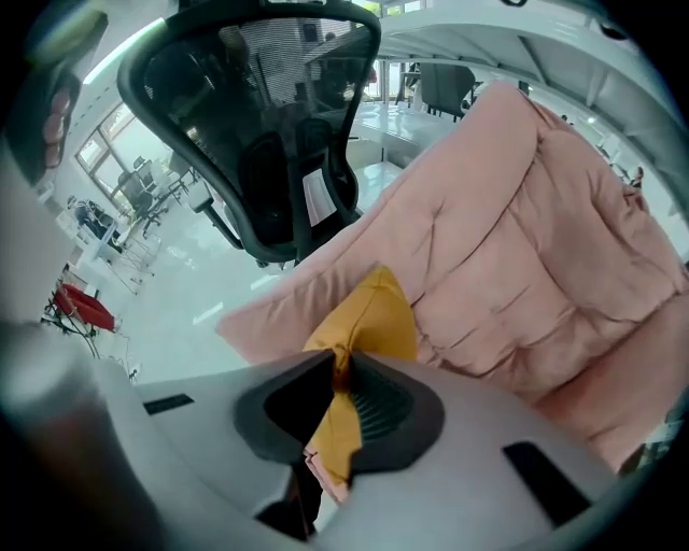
quick check: the spot at column 423, row 256 or the spot at column 314, row 126 closer to cam?
Answer:
The spot at column 423, row 256
For this photo, is the spot at column 412, row 280 or the cushion at column 371, row 318 closer to the camera?
Answer:
The cushion at column 371, row 318
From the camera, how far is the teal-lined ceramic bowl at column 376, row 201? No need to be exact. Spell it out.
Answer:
Not in this picture
Find the real distance, not the image one, between the spot at column 272, row 350 and the spot at column 311, row 224. No need to be exact. Spell it out.
Answer:
Thirty-six centimetres
